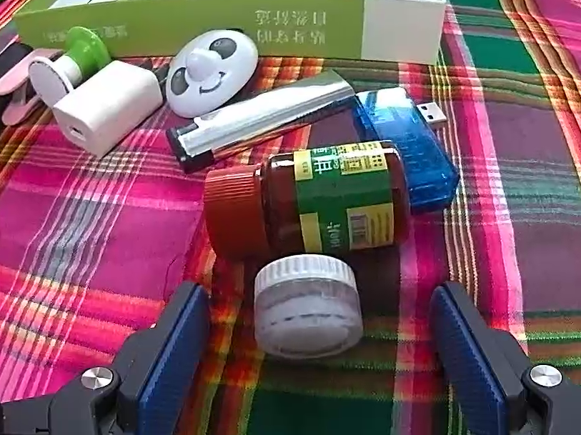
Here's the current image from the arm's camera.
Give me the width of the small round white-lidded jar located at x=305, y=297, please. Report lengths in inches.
1.0
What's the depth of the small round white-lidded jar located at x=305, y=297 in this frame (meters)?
0.101
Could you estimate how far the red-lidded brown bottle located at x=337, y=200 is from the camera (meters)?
0.116
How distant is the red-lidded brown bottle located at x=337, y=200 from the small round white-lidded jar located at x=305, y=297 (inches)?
1.1
